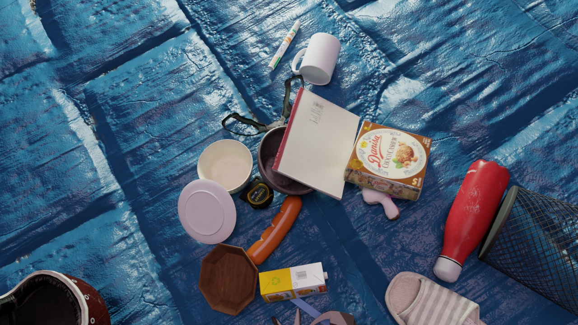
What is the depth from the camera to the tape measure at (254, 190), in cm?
85.3
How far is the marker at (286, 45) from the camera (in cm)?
99.7
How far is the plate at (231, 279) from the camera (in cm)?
78.2
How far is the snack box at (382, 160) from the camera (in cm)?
82.2
